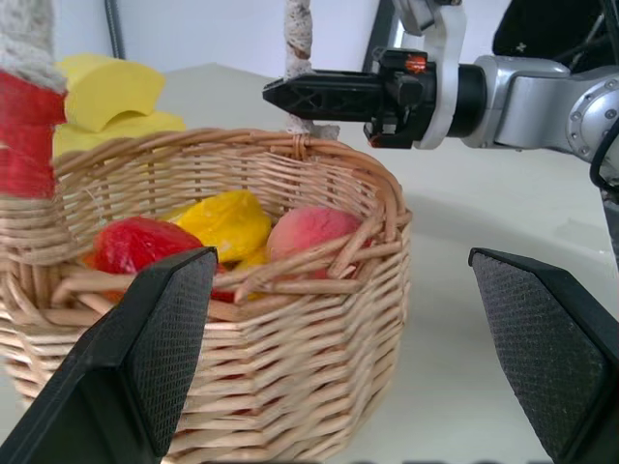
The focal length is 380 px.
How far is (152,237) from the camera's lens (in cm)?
18.5

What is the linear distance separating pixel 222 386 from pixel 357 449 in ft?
0.316

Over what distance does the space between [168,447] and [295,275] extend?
69 mm

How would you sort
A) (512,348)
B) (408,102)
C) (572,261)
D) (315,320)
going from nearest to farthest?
(512,348) < (315,320) < (408,102) < (572,261)

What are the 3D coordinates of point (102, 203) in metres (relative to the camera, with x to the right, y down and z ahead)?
(-0.134, -0.019, 0.244)

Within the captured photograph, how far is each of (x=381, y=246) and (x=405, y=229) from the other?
2.6cm

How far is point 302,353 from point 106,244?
0.109 meters

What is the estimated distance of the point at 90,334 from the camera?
0.208ft

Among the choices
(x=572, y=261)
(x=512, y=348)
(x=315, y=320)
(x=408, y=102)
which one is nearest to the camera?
(x=512, y=348)

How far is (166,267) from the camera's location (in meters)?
0.079

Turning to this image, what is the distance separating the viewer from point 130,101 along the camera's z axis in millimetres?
407

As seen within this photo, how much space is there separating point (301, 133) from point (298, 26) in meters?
0.065

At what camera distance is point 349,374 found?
0.511ft

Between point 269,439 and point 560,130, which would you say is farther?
point 560,130

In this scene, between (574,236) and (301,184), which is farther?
(574,236)

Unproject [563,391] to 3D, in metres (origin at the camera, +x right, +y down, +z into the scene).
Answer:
(0.045, 0.028, 0.067)

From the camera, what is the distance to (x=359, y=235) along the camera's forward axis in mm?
147

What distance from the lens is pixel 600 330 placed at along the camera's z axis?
62 mm

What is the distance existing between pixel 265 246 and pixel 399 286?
11.1 cm

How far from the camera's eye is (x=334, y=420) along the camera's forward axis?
16.6 centimetres

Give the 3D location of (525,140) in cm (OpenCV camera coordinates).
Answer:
(14.0, -6.0, 24.5)

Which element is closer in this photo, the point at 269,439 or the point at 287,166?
the point at 269,439

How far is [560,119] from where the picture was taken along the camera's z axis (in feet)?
0.778
